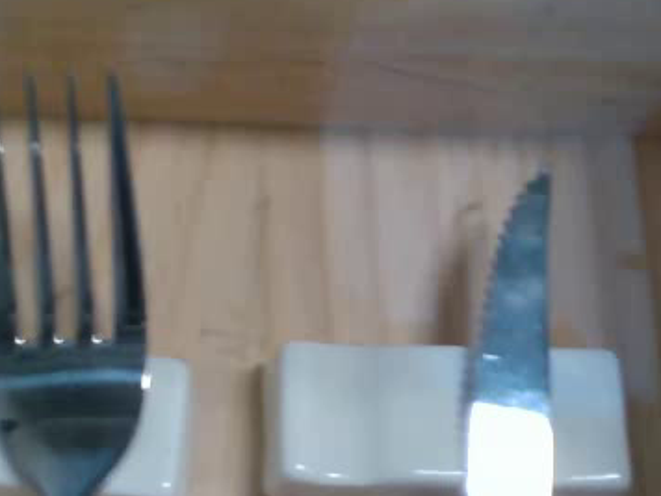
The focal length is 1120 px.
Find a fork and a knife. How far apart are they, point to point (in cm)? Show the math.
Fork: at (64, 344), depth ≈ 22.4 cm
Knife: at (509, 457), depth ≈ 22.9 cm
Gap in the image plane ≈ 9.3 cm
Depth gap = 22.9 - 22.4 = 0.5 cm
Distance = √(gap in the image plane² + depth gap²) = √(9.3² + 0.5²) = 9.3 cm
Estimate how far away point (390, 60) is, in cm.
24.4
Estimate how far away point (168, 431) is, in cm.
22.7
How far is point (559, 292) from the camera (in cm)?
26.1
